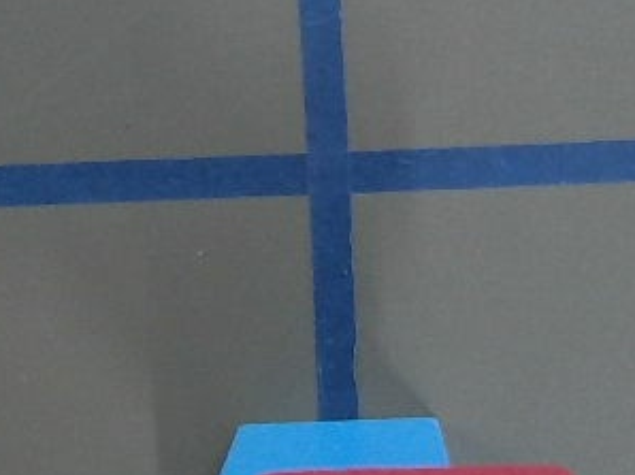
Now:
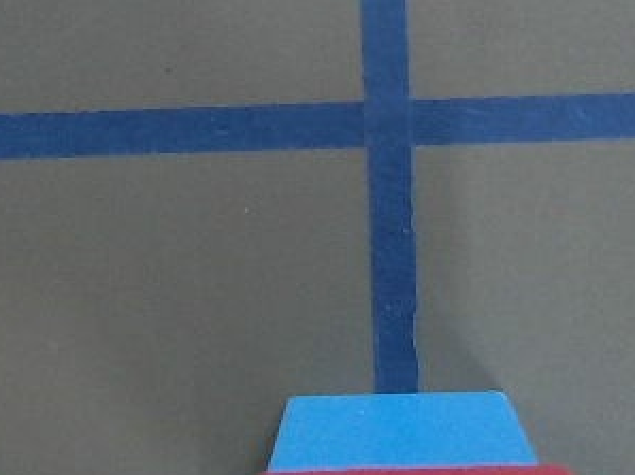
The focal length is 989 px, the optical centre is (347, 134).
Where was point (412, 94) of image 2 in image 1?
[350, 147]
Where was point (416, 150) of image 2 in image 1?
[354, 197]
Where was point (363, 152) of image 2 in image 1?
[306, 200]
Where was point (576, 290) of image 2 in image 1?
[501, 324]
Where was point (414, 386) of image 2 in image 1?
[354, 414]
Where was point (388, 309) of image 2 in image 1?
[330, 343]
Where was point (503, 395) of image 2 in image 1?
[436, 421]
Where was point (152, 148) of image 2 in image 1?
[113, 196]
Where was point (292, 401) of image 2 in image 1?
[243, 429]
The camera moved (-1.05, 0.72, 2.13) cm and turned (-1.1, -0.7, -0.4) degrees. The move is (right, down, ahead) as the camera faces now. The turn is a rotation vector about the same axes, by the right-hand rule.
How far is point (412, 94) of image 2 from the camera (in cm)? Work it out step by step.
Same point in image 1: (350, 147)
Lens distortion: small
Without the rotation = (350, 147) rotated by (1.1, 0.7, 0.4) degrees = (362, 128)
Parallax in x = 362 − 412 = -50 px
Pixels from centre = 362 − 347 = 15 px
Depth = (focal length × move right − pixels from centre × move ahead) ÷ parallax = (989 × (-1.05) − 15 × 2.13) ÷ (-50) = (-1038.45 − 31.95) ÷ (-50) = -1070.4 ÷ (-50) = 21.4 cm
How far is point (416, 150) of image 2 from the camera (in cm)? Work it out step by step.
Same point in image 1: (354, 197)
Lens distortion: small
Without the rotation = (354, 197) rotated by (1.1, 0.7, 0.4) degrees = (366, 178)
Parallax in x = 366 − 416 = -50 px
Pixels from centre = 366 − 347 = 19 px
Depth = (focal length × move right − pixels from centre × move ahead) ÷ parallax = (989 × (-1.05) − 19 × 2.13) ÷ (-50) = (-1038.45 − 40.47) ÷ (-50) = -1078.92 ÷ (-50) = 21.6 cm
